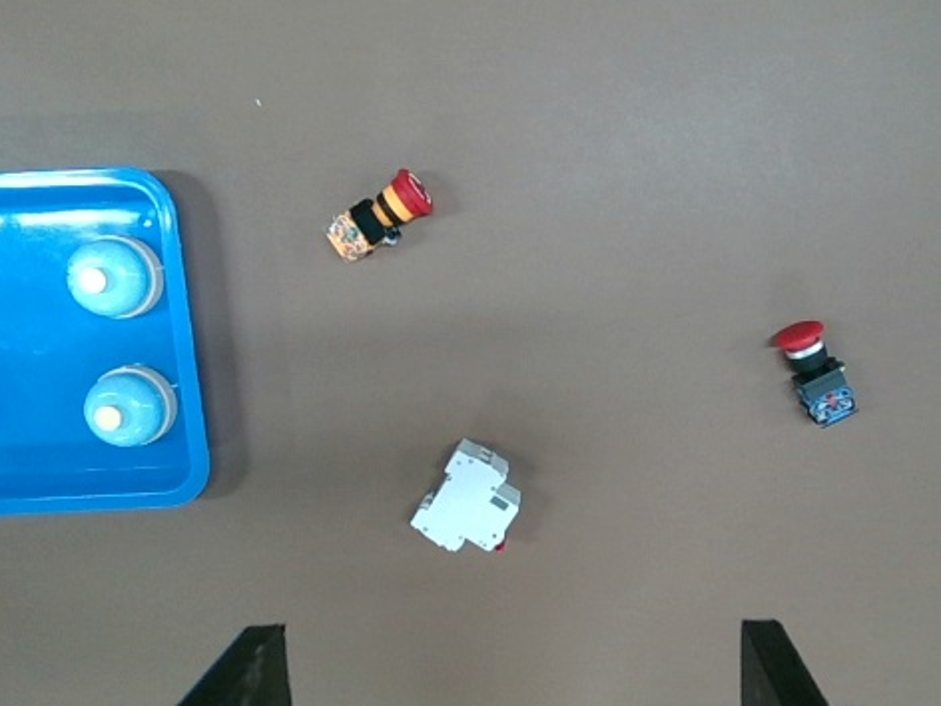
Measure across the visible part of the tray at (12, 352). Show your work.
True span ≈ 26.5 cm
Edge pixels: (51, 171), (67, 512)
Span in the image = √((67 − 51)² + (512 − 171)²) = 341 px
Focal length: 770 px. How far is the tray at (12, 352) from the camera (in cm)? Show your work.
Depth = focal length × true span / span in the image = 770 × 26.5 / 341 = 59.8 cm
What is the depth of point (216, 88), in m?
0.58
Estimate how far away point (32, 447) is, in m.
0.63
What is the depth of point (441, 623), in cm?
66.0
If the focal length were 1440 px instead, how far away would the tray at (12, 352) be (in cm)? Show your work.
Depth = focal length × true span / span in the image = 1440 × 26.5 / 341 = 111.9 cm
